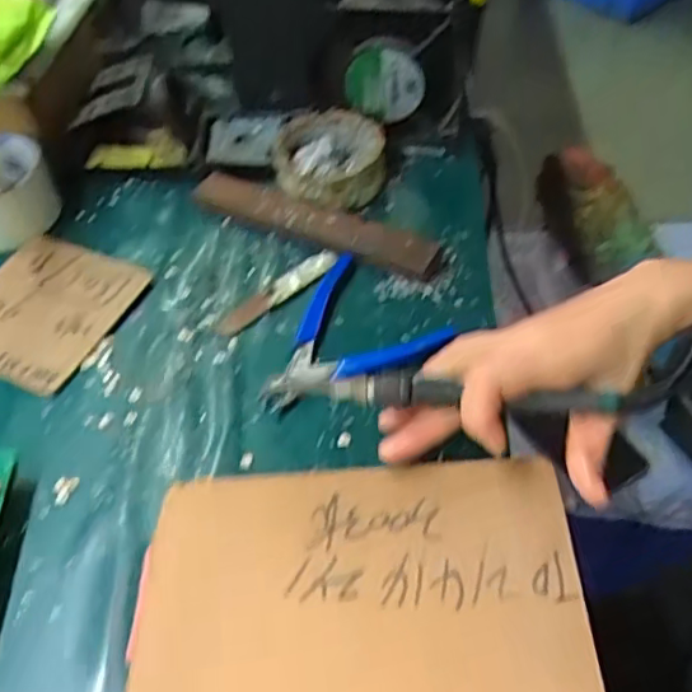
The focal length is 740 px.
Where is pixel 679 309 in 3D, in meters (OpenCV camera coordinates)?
(0.176, -0.019, 0.388)

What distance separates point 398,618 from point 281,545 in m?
0.070

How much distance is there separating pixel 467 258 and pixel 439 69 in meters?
0.168

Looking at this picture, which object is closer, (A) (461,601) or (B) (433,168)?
(A) (461,601)

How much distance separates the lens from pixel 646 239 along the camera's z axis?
3.391 feet

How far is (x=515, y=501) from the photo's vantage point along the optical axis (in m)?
0.387

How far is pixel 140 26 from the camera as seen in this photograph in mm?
717

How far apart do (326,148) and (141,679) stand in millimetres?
392

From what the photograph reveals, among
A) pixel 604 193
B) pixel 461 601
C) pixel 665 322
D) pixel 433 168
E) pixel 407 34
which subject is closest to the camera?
pixel 461 601

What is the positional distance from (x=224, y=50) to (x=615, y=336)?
17.25 inches

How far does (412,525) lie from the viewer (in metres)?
0.378

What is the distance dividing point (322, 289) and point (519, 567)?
0.229 metres

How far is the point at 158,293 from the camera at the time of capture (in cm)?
52.4

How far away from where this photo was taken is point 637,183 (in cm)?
164.4

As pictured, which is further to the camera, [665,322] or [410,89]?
[410,89]

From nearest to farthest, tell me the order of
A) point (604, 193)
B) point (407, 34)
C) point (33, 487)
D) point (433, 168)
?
point (33, 487)
point (407, 34)
point (433, 168)
point (604, 193)

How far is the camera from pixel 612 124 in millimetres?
1557

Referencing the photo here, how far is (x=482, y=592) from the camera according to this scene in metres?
0.354

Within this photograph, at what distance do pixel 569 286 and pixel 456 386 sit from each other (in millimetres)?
666

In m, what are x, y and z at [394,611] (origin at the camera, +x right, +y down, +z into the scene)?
(0.023, 0.127, 0.351)

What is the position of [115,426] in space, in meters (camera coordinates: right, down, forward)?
(-0.144, 0.050, 0.458)

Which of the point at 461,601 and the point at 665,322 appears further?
the point at 665,322

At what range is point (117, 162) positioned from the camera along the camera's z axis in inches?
24.23
